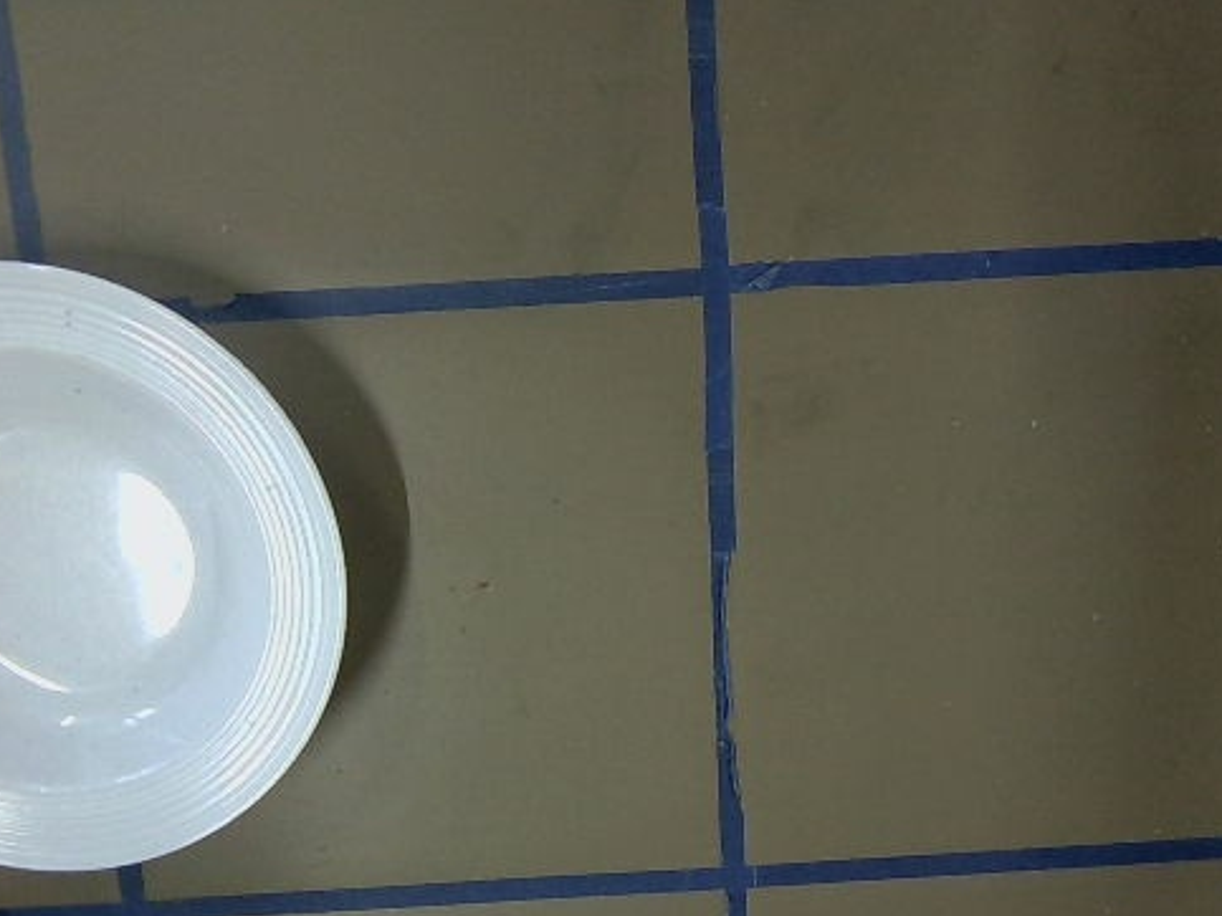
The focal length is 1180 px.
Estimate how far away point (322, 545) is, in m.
0.415
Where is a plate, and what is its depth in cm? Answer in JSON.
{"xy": [94, 560], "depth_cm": 44.3}
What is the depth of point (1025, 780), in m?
0.475
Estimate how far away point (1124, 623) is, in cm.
46.1
